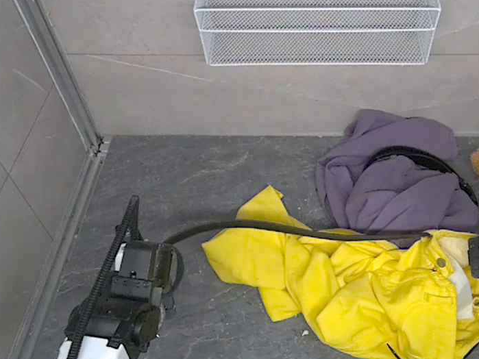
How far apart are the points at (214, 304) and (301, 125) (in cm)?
50.7
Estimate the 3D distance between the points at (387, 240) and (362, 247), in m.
0.052
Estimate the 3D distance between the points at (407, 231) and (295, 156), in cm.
36.4
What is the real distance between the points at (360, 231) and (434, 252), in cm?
16.2
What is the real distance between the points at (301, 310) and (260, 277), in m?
0.100
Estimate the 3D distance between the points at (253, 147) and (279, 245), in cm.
31.8
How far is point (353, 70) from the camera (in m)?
1.123
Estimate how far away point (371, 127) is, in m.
1.186
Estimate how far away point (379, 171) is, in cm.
110.4
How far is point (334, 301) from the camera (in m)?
0.862
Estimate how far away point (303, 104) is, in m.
1.185
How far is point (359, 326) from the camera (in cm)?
85.1
